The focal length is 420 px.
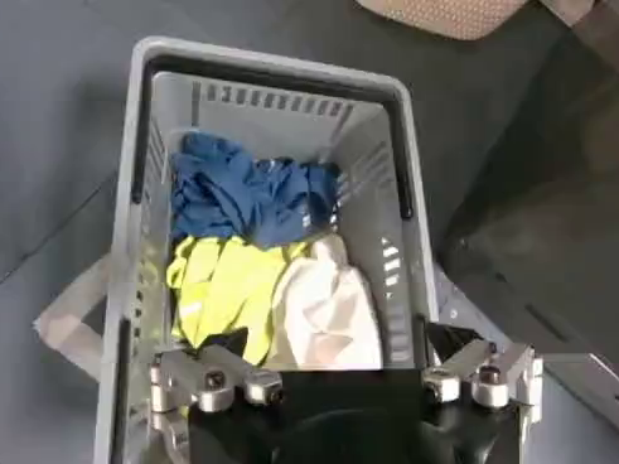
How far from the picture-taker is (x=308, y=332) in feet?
1.502

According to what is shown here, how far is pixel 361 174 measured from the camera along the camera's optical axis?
0.537 meters

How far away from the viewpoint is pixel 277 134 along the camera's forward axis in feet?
1.731

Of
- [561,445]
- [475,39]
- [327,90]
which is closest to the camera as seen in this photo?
[327,90]

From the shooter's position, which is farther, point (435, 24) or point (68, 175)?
point (435, 24)

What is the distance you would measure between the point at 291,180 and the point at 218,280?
0.158 meters

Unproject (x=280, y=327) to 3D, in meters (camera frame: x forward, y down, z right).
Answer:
(0.484, 0.111, -0.033)

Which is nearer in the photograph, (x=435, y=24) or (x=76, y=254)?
(x=76, y=254)

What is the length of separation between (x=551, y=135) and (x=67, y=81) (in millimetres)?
702

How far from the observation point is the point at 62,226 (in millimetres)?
547

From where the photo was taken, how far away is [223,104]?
472mm

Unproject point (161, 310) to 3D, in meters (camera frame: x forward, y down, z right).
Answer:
(0.495, 0.093, -0.174)

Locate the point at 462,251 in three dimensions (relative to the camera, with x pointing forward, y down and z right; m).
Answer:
(0.629, 0.030, 0.234)

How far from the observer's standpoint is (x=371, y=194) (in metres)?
0.511

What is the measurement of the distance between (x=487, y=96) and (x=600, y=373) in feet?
1.785

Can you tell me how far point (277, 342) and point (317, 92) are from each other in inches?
11.43

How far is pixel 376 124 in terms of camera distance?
0.504 m

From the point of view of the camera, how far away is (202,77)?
0.437m

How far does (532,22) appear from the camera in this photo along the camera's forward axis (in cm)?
94.2

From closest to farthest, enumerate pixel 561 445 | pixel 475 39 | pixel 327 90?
1. pixel 327 90
2. pixel 561 445
3. pixel 475 39

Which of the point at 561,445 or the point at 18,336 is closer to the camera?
the point at 18,336

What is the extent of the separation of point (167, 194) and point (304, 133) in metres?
0.185

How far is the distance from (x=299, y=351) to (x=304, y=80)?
0.295 meters
